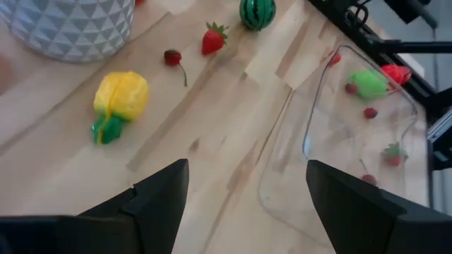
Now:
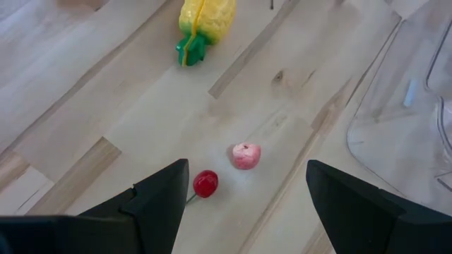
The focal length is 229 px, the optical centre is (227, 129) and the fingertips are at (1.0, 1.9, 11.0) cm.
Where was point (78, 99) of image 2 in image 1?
out of view
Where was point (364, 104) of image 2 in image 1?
[270, 161]
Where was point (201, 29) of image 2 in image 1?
[115, 112]
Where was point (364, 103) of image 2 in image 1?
[270, 161]
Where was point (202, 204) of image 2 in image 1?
out of view
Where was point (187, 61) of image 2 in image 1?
[102, 140]
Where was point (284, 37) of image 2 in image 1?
[198, 109]
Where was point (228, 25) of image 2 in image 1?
[142, 105]
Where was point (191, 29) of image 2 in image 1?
[105, 112]
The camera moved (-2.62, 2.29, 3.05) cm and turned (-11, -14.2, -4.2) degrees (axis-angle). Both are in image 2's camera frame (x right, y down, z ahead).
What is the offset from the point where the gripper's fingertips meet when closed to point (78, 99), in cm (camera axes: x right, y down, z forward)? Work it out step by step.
In image 1: out of view, so can't triangulate
Estimated depth ≈ 20.5 cm
Right of the camera ≈ -13.5 cm
Down from the camera ≈ -2.7 cm
From the fingertips = (right, down, depth) − fingertips = (-13.5, -2.7, 20.5) − (1.0, 1.9, 11.0) = (-14.5, -4.6, 9.5) cm
Would the fingertips close on that exact spot? no
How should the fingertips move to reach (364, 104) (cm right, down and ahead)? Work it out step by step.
In image 1: (270, 161)
Lens distortion: small
Without the rotation = (270, 161) rotated by (11, 14.2, 4.2) degrees = (331, 123)
Parallax in x = 331 − 364 = -33 px
Pixels from centre = 331 − 227 = 104 px
Depth = (focal length × move right − pixels from centre × move ahead) ÷ parallax = (229 × (-2.62) − 104 × 3.05) ÷ (-33) = (-599.98 − 317.2) ÷ (-33) = -917.18 ÷ (-33) = 27.8 cm
Right of the camera = (x − centre x) × depth ÷ focal length = (364 − 227) × 27.8 ÷ 229 = 16.6 cm
Down from the camera = (y − centre y) × depth ÷ focal length = (104 − 129) × 27.8 ÷ 229 = -3.0 cm
From the fingertips = (right, down, depth) − fingertips = (16.6, -3.0, 27.8) − (1.0, 1.9, 11.0) = (15.6, -4.9, 16.8) cm
Would the fingertips close on that exact spot? no
